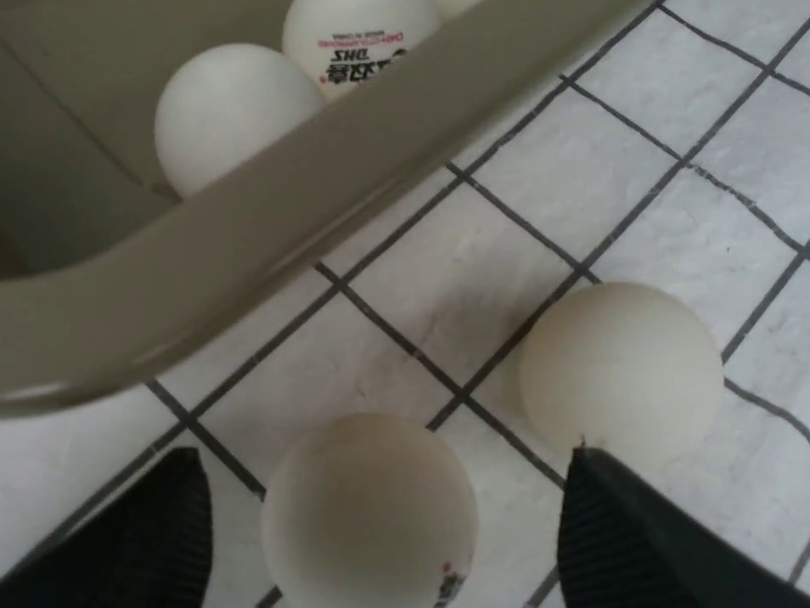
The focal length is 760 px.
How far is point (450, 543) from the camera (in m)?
0.13
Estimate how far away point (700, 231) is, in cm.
20.0
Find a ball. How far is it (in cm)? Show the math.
Pixel: (370, 509)
Endpoints: (262, 511), (476, 511)
Size in the image = 476 - 262 = 214 px
Actual size: about 3.8 cm
Depth = focal length * actual size / size in the image = 760 * 3.8 / 214 = 13.5 cm
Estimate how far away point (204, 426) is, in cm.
16.5
